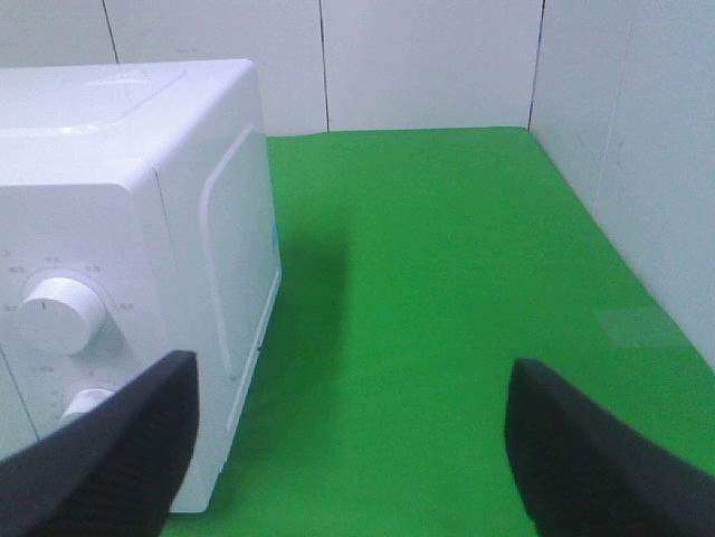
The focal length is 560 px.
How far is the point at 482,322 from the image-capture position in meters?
0.554

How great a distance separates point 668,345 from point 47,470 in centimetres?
55.8

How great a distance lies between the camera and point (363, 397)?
0.474 metres

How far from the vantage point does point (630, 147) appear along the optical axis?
2.017 ft

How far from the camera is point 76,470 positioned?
71 mm

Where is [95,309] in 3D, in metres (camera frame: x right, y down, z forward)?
(-0.130, 0.030, 0.278)

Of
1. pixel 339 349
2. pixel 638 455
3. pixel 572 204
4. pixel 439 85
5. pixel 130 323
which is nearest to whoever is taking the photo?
pixel 638 455

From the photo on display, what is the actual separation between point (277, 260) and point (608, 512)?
0.527m

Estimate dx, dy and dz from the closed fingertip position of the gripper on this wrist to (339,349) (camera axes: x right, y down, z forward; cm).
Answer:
(-1.8, 6.3, 40.3)

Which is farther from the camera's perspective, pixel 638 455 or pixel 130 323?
pixel 130 323

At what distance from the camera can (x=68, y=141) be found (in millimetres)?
299

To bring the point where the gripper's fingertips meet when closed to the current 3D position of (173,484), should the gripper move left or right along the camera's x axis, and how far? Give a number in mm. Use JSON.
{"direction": "left", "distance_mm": 35}

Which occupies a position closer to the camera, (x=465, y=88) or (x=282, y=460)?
(x=282, y=460)

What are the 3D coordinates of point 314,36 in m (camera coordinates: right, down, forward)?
(-0.069, -0.336, 0.890)

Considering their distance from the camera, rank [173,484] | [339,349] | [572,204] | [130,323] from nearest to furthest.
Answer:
[173,484]
[130,323]
[339,349]
[572,204]

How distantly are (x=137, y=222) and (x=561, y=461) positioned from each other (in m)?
0.222

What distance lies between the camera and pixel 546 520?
102 millimetres

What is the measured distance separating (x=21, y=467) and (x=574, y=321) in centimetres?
54.6

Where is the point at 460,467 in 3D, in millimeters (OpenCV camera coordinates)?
(76, 161, 414)

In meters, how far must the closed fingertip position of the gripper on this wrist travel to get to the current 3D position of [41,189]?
0.203

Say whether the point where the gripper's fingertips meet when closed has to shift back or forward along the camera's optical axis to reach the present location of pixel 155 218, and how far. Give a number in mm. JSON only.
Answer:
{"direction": "forward", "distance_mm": 159}

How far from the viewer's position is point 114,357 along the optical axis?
11.88 inches

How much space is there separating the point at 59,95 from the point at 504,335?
1.376ft

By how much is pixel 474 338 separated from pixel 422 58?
543 mm

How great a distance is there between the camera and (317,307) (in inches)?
22.87

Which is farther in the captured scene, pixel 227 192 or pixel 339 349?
pixel 339 349

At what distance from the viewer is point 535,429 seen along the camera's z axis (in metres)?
0.107
